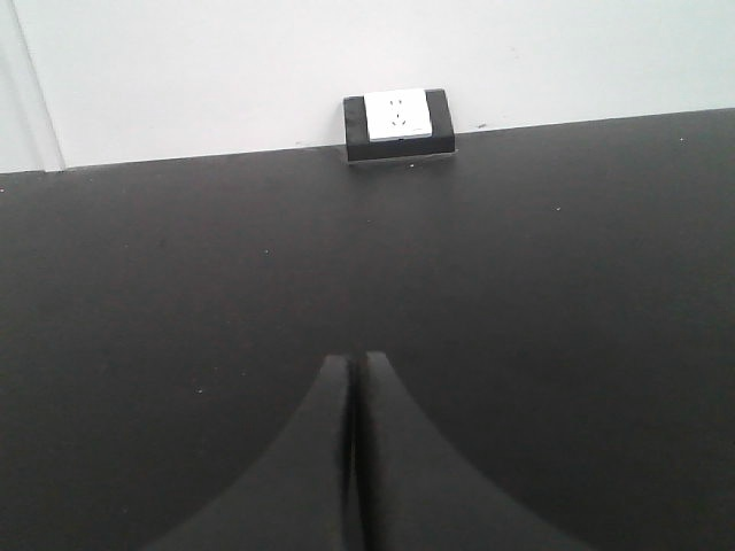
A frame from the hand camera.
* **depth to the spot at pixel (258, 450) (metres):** 0.302
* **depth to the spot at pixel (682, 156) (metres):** 0.670
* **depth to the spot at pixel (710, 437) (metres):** 0.292
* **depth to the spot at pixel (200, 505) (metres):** 0.273
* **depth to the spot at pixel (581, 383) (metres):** 0.335
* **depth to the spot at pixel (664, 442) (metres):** 0.291
